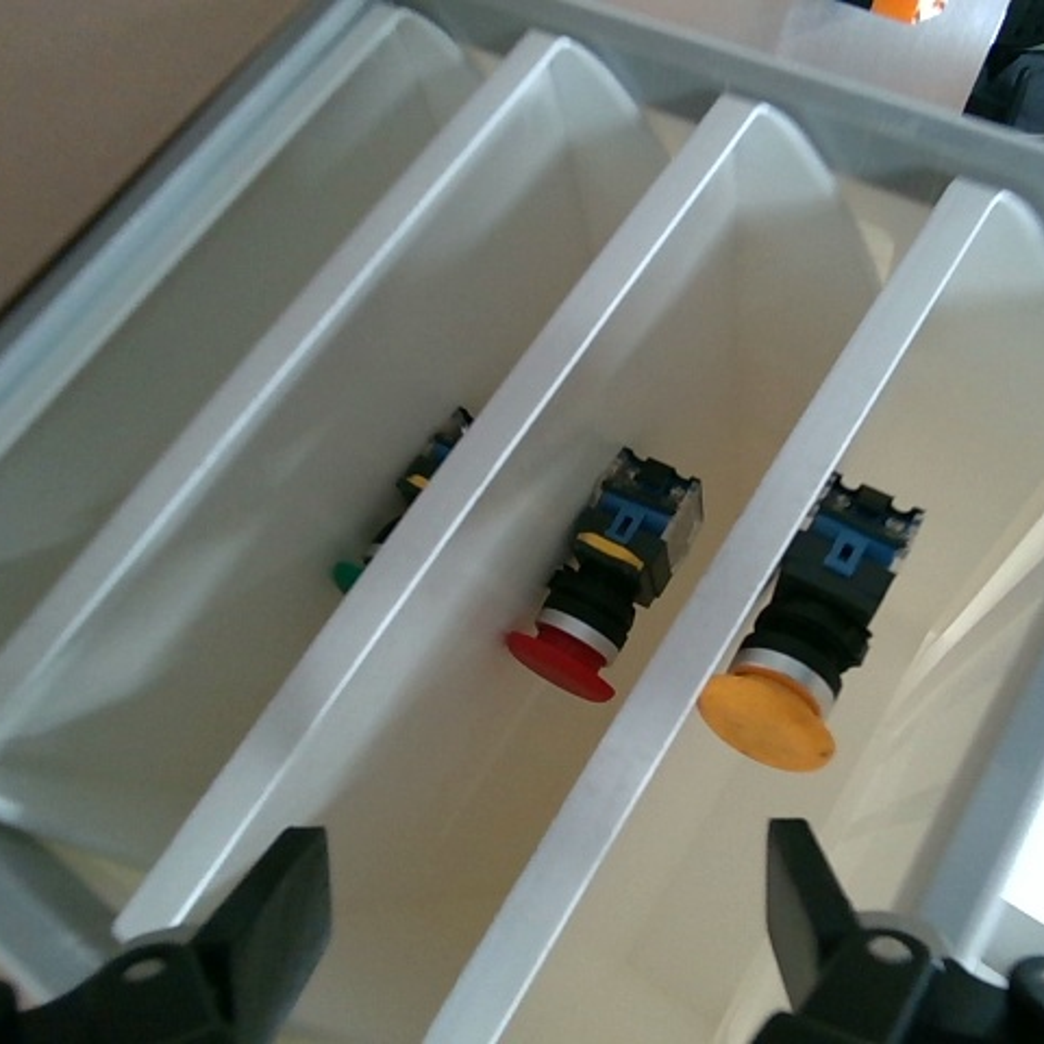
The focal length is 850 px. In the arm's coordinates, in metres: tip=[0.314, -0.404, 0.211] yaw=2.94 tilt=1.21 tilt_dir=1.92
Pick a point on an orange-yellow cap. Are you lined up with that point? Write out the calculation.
Orange-yellow cap: pixel (755, 707)
Going straight down, the gripper lands at: (551, 850)
Gap right in the picture: about 0.061 m
Gap up in the picture: about -0.035 m (as if seen from straight overhead; perspective puts the point's pixel above the landing spot)
Picture right, in the arm's axes = (cos(yaw), sin(yaw)) = (cos(2.94), sin(2.94)) = (-0.980, 0.200)
Picture up, in the arm's axes = (-sin(yaw), cos(yaw)) = (-0.200, -0.980)
Move = gap right * picture right + gap up * picture up = 0.061 * (-0.980, 0.200) + (-0.035) * (-0.200, -0.980) = (-0.053, 0.047) m
New position = tip + move = (0.314, -0.404) + (-0.053, 0.047) = (0.261, -0.357) m
Length of the move = sqrt((-0.053)^2 + 0.047^2) = 0.071 m
Lined up (within 0.02 m)? 0.071 >= 0.02, so no
